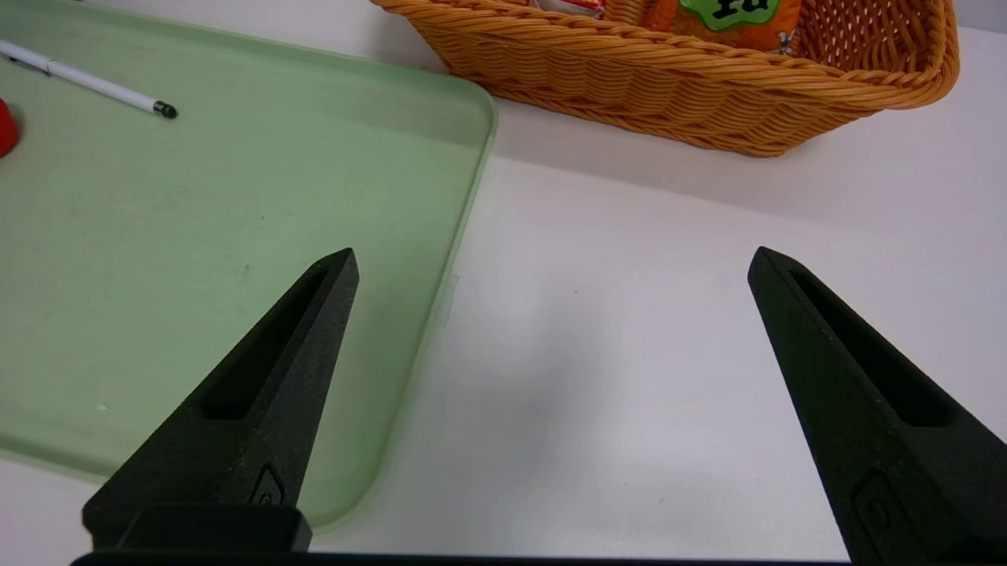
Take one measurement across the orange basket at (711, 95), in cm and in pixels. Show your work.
True size: about 25.1 cm
Opposite edges: (466, 78), (956, 78)
Apparent size = 956 - 466 = 490 px
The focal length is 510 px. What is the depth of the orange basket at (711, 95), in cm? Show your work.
Depth = focal length * true size / apparent size = 510 * 25.1 / 490 = 26.1 cm
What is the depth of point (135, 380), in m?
0.248
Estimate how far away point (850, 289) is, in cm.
28.1
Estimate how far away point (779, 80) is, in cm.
23.1
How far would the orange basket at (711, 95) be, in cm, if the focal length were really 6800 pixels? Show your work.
Depth = focal length * true size / apparent size = 6800 * 25.1 / 490 = 348.3 cm
